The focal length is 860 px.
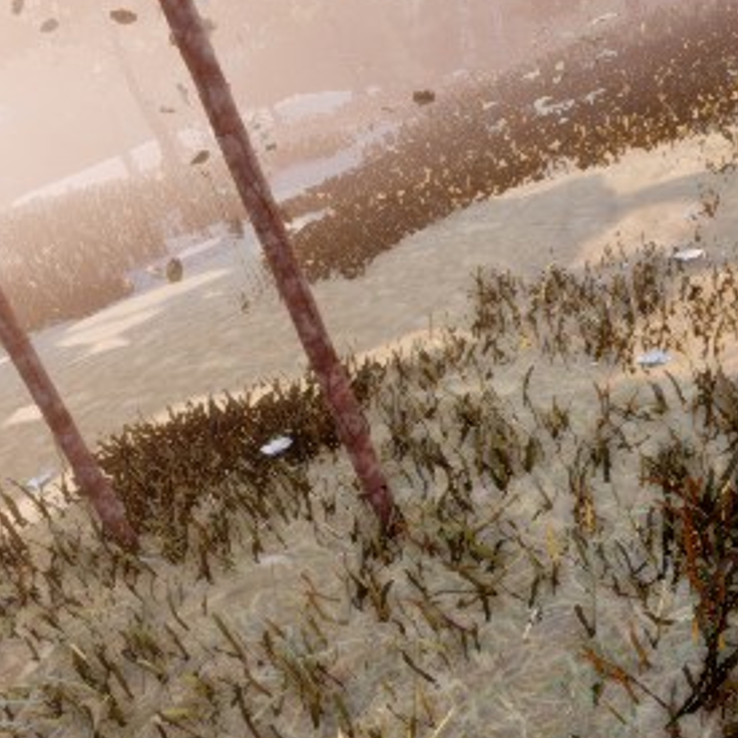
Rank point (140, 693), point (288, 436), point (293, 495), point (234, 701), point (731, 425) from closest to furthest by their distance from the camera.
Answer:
1. point (234, 701)
2. point (140, 693)
3. point (731, 425)
4. point (293, 495)
5. point (288, 436)

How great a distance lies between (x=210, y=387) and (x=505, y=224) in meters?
5.70

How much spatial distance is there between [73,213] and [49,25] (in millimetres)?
31519

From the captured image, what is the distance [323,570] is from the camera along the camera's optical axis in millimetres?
5103

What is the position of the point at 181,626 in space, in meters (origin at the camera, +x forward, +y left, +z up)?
(5.02, 1.09, -1.53)

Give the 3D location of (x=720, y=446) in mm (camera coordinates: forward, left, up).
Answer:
(5035, -2130, -486)

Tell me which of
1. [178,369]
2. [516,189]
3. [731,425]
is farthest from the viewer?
[516,189]

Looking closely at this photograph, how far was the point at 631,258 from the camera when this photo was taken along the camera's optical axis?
417 inches

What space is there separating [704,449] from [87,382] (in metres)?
10.1

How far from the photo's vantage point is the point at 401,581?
4.76 metres

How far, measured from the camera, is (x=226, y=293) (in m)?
15.8

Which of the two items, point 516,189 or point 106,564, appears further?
point 516,189

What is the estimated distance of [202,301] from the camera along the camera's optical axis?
1589 centimetres

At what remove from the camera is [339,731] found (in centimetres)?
368

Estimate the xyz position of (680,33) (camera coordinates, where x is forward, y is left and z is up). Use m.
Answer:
(33.57, -12.11, 12.80)

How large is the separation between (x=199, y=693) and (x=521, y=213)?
10.8m

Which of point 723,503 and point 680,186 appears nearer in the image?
point 723,503

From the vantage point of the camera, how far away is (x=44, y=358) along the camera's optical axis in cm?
1635

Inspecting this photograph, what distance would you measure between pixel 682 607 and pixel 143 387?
8822 millimetres

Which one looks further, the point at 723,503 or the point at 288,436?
the point at 288,436

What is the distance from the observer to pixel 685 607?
3.81m

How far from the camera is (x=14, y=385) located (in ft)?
48.4

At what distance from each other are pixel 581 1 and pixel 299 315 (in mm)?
61368
